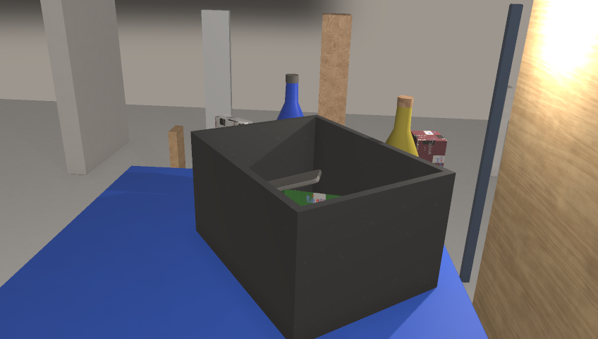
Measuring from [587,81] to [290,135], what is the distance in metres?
0.59

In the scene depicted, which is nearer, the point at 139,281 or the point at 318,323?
the point at 318,323

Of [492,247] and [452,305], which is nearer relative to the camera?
[452,305]

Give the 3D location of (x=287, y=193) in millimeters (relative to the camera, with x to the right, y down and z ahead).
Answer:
(-21, 43, 839)

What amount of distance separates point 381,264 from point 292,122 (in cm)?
41.1

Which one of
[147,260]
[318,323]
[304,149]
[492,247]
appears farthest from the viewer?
[492,247]

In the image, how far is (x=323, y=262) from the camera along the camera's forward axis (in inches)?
25.81

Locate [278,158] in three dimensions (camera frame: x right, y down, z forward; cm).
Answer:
(-4.6, -2.4, 103.0)

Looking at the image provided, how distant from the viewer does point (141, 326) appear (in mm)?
712

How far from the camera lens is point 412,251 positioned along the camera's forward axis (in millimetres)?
758

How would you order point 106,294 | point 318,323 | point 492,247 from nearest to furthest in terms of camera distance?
point 318,323, point 106,294, point 492,247

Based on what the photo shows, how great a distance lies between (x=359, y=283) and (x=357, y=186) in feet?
0.93

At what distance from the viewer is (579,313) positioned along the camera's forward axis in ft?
2.89

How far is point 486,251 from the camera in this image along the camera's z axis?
4.453 ft

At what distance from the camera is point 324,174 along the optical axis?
105.5 cm

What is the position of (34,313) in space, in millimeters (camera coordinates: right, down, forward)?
(-415, 226, 731)

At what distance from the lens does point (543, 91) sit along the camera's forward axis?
1062 millimetres

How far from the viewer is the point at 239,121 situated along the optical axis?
1105 millimetres

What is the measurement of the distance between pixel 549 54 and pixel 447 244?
6.239ft

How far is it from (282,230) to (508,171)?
2.719 feet

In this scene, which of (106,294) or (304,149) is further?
(304,149)

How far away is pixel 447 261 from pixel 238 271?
40.7 centimetres

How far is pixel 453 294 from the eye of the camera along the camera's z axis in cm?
81.1
